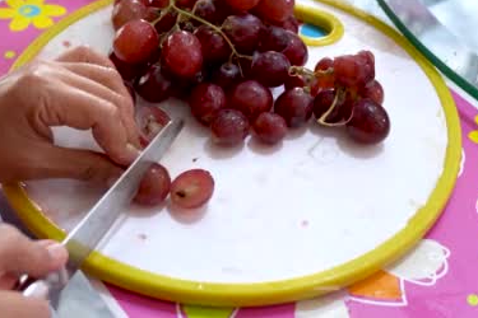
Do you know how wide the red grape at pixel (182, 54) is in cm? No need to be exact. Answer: 2
